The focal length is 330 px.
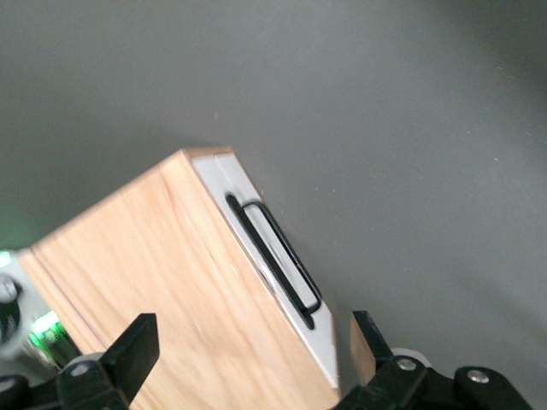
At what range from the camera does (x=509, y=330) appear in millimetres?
559

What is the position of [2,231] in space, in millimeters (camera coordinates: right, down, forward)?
(-539, 44, 648)

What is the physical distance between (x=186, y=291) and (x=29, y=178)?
0.455m

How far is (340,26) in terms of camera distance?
500mm

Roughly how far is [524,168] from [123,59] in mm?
667

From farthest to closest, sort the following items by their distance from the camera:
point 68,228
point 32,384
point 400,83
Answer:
1. point 32,384
2. point 400,83
3. point 68,228

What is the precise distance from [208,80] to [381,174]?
320mm

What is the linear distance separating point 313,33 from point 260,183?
248 millimetres

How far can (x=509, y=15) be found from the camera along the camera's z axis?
0.469 m

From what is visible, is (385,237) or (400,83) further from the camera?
(385,237)

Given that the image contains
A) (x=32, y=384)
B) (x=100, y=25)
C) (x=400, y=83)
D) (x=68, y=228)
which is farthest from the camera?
(x=32, y=384)

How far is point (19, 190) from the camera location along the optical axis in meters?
0.625

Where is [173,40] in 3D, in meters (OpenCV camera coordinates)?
(-0.167, -0.273, 0.534)

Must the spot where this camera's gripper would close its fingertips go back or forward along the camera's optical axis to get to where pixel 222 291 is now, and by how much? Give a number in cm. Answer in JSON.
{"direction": "forward", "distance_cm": 21.4}

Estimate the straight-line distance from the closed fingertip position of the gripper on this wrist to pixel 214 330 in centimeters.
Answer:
24.8

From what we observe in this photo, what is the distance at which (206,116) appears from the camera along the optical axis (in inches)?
21.75

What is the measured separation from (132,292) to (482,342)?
57.4cm

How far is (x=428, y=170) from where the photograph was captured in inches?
20.67

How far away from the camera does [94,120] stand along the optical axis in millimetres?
578

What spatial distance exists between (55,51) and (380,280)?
68.2 centimetres

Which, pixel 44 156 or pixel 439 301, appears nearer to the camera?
pixel 439 301

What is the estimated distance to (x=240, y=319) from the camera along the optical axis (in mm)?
383

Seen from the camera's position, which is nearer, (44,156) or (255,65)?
(255,65)

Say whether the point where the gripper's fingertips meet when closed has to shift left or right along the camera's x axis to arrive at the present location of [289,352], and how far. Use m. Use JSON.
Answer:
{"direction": "right", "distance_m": 0.026}

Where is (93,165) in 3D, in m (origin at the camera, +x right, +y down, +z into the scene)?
(-0.330, -0.079, 0.596)

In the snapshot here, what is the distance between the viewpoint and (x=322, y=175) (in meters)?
0.548

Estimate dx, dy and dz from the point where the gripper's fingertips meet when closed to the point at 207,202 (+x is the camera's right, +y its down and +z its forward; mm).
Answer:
(-64, -69, 194)
